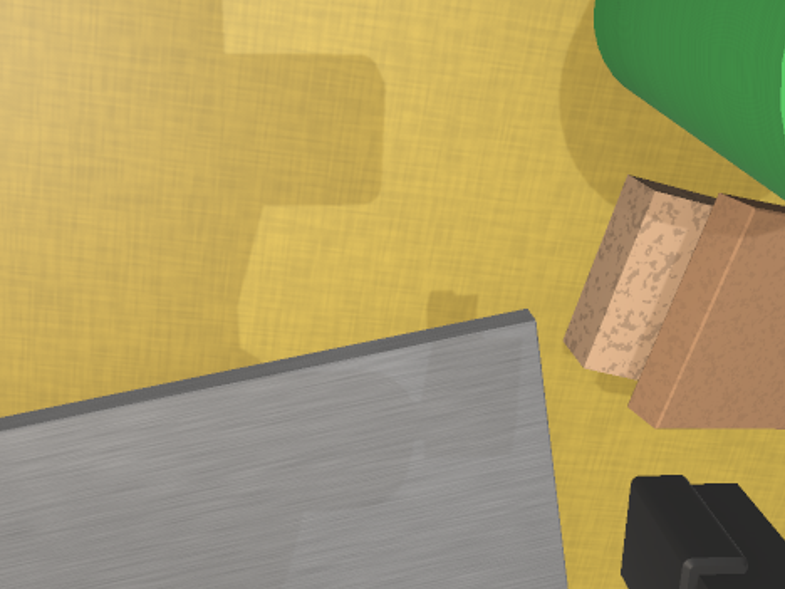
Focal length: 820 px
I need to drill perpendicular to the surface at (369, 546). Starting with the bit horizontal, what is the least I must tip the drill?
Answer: 90°
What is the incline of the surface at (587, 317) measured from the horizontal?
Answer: 90°
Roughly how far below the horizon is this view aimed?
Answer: 66°
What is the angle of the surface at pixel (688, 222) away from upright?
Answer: 90°
